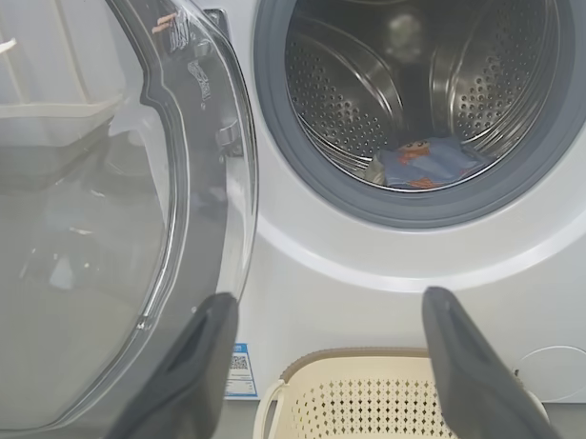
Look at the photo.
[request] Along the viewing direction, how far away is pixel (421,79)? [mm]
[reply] 751 millimeters
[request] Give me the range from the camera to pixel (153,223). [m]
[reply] 0.361 meters
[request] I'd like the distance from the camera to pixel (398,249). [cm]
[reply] 52.9 centimeters
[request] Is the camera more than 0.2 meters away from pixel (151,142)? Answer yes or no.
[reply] yes
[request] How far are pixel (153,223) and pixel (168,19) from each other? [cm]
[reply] 14.6 centimeters
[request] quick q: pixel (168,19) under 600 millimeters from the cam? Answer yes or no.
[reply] yes
